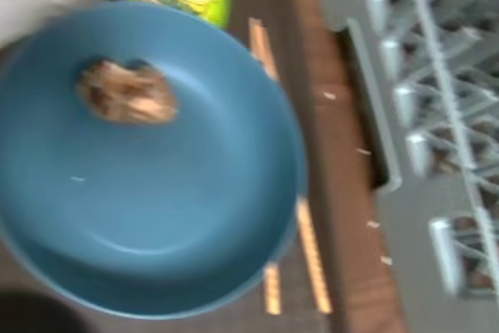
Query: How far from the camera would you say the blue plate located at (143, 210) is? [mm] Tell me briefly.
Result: Looking through the camera, the blue plate located at (143, 210) is about 326mm away.
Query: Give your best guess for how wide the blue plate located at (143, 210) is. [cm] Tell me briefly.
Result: In reality, the blue plate located at (143, 210) is 19.9cm wide.
